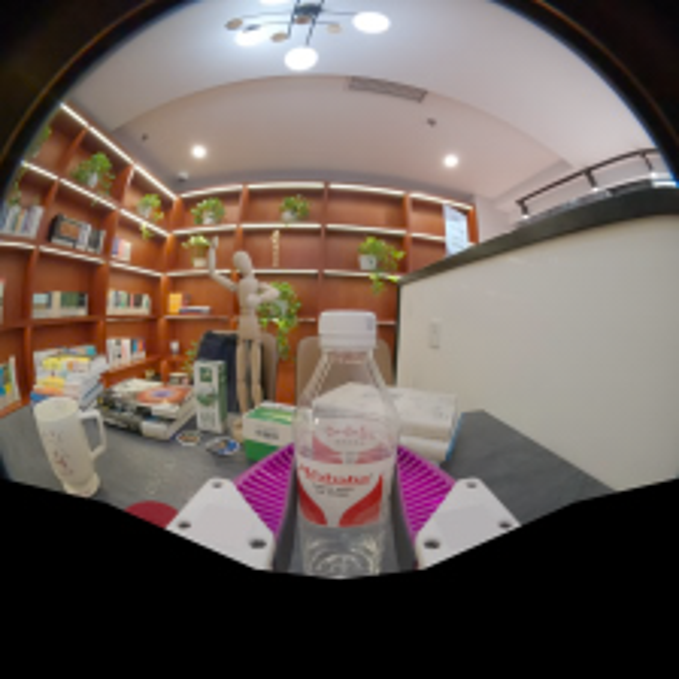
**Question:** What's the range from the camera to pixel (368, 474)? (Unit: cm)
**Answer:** 10.7 cm or so.

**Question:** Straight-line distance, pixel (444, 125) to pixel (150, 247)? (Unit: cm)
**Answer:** About 278.5 cm.

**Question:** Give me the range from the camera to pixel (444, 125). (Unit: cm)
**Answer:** 132.5 cm from the camera.

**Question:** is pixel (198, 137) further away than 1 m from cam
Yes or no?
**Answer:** Yes.

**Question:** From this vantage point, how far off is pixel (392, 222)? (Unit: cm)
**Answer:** Estimated at 237.2 cm.

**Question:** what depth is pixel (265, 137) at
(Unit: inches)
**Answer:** Depth: 62.5 in.

